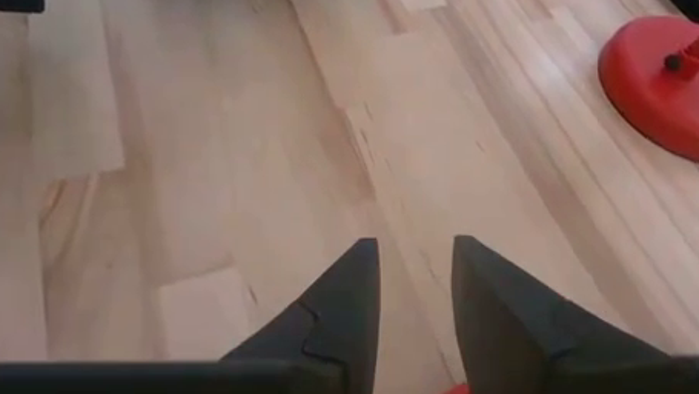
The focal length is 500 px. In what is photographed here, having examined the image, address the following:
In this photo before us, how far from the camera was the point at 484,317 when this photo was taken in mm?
84

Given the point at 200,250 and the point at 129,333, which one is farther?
the point at 200,250

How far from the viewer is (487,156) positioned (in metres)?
0.344

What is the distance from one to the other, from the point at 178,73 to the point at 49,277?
5.99 inches

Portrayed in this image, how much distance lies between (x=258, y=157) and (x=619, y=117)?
28.4 centimetres

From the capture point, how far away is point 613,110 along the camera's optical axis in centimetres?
38.8

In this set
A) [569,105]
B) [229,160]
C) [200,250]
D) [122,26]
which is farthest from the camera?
[569,105]

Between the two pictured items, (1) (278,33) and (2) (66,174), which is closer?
(2) (66,174)

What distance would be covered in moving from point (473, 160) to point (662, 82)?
175 millimetres

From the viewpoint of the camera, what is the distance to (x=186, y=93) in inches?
13.11

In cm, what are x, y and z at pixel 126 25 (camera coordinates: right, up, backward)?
(-15.8, 12.2, -35.5)

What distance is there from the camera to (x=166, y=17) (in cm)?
36.5

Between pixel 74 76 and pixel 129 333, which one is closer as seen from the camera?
pixel 129 333

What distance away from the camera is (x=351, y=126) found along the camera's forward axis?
33.9cm

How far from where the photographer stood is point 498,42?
407 mm

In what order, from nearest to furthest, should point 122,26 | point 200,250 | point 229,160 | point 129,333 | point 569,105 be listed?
1. point 129,333
2. point 200,250
3. point 229,160
4. point 122,26
5. point 569,105

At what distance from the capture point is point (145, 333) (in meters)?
0.255

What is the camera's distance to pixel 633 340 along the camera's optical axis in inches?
2.49

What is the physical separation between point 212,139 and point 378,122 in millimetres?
111

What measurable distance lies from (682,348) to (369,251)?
287 millimetres

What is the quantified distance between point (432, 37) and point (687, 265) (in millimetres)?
248

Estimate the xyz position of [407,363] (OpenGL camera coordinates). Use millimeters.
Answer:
(31, -87, -265)

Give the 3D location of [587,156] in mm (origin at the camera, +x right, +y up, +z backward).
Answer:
(176, 30, -358)
